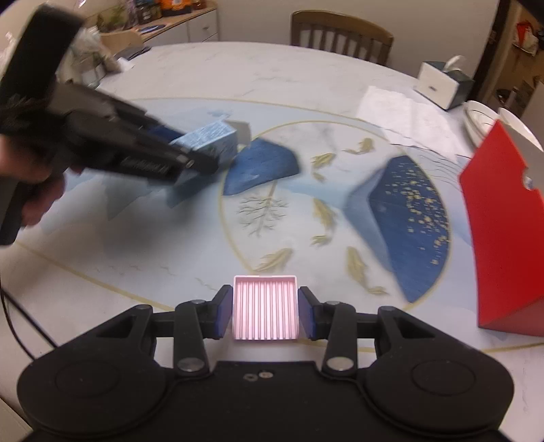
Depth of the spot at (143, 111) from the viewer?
About 19.9 centimeters.

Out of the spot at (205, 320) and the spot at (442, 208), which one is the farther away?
The spot at (442, 208).

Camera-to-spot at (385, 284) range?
About 19.1 centimeters.

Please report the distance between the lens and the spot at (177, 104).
About 32.5 centimeters.

